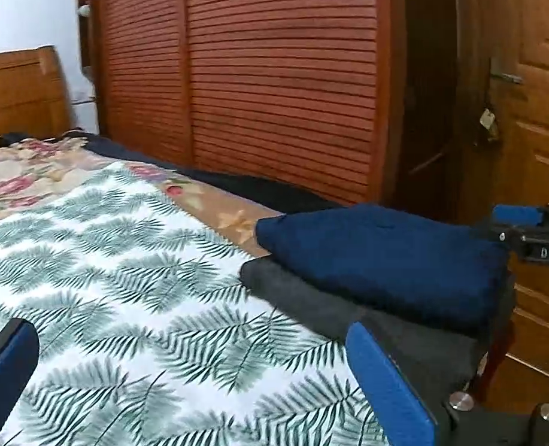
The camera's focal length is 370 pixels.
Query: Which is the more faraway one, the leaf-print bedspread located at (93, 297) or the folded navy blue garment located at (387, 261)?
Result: leaf-print bedspread
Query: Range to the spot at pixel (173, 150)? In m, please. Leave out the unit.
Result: 1.252
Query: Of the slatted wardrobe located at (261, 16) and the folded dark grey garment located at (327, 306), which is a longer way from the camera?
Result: slatted wardrobe
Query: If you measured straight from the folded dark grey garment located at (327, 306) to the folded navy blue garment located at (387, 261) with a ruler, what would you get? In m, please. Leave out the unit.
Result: 0.098
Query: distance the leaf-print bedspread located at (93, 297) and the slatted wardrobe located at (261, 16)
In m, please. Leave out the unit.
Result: 0.754
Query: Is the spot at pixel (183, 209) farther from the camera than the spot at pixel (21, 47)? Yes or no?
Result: no
